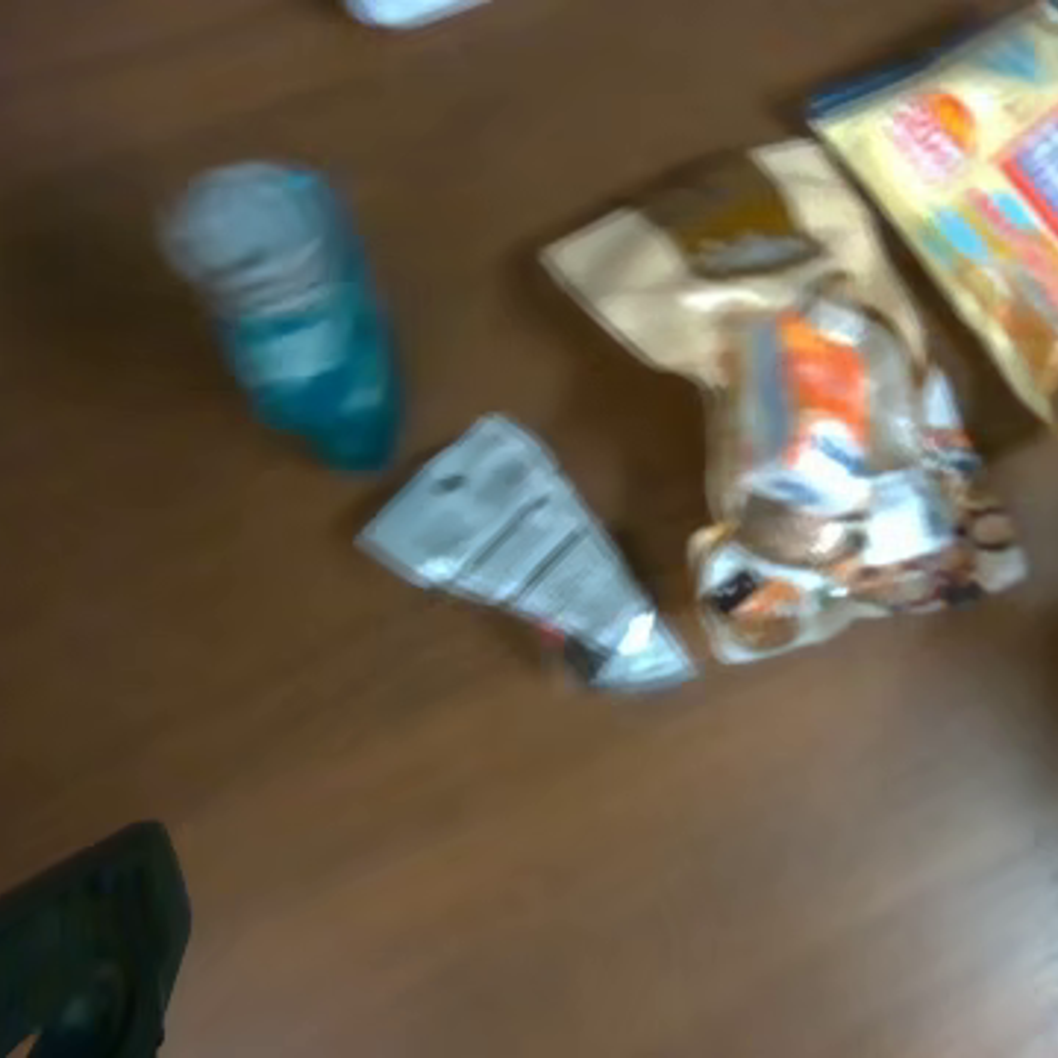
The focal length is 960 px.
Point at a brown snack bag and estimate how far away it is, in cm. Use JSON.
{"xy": [733, 277], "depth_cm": 40.1}
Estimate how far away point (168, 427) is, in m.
0.399
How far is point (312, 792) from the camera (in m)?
0.392
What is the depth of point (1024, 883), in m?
0.438
